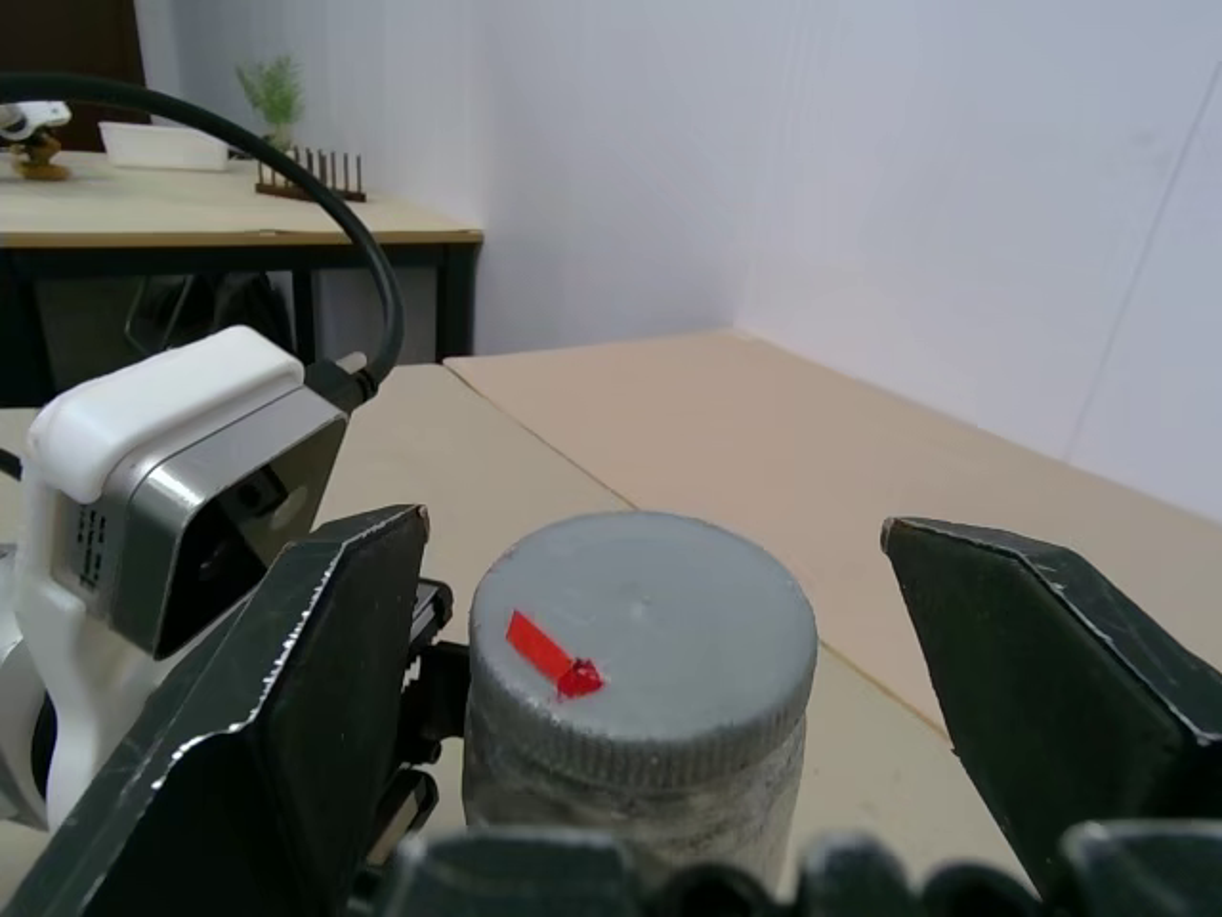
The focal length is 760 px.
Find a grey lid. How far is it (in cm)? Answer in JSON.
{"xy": [694, 625], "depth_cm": 9.6}
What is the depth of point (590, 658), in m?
0.088
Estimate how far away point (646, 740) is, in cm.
8.3
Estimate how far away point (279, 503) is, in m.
0.132
